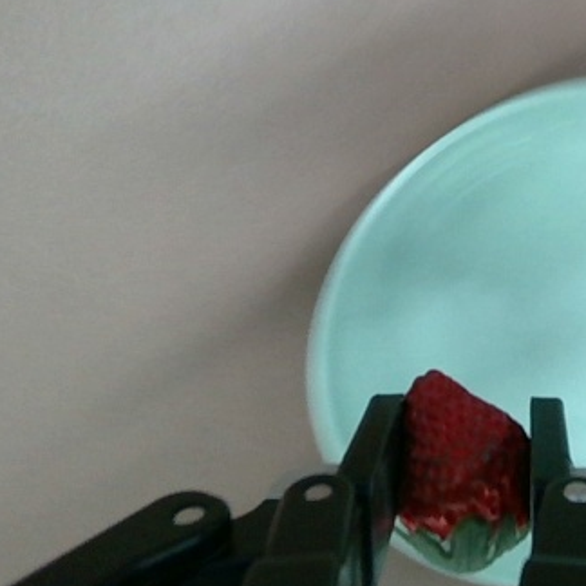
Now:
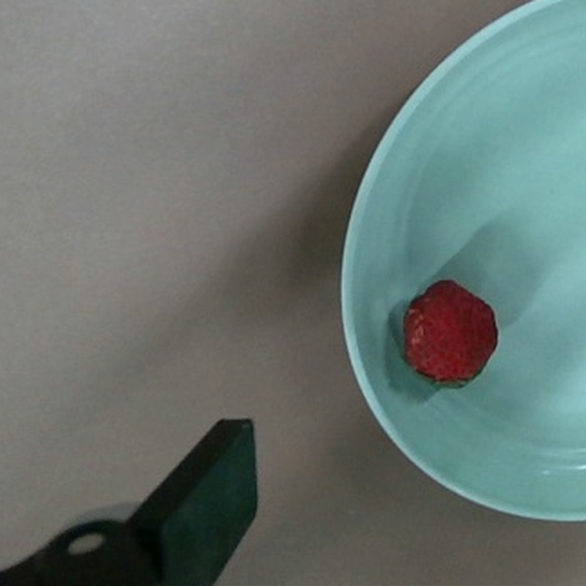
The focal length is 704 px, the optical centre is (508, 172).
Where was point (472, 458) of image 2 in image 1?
hidden
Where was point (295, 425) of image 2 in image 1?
[262, 454]
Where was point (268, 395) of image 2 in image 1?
[240, 422]
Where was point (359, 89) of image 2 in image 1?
[363, 148]
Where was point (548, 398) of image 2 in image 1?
hidden
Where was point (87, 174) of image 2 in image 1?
[102, 196]
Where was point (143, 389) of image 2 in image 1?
[125, 401]
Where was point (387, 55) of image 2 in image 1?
[394, 119]
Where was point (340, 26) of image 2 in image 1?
[354, 88]
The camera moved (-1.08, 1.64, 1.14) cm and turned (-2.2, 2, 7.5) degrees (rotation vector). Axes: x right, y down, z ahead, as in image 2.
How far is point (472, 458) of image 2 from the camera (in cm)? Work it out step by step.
In image 1: hidden, so can't triangulate
Depth ≈ 25.1 cm
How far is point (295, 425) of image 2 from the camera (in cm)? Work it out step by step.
In image 1: (262, 454)
Lens distortion: small
Without the rotation = (262, 454) rotated by (2.2, -2, -7.5) degrees = (275, 457)
Parallax in y = 457 − 425 = 32 px
Pixels from centre = 457 − 172 = 285 px
Depth = (focal length × move down − pixels from centre × move ahead) / parallax = (704 × 1.64 − 285 × 1.14) / 32 = (1154.56 − 324.9) / 32 = 829.66 / 32 = 25.9 cm
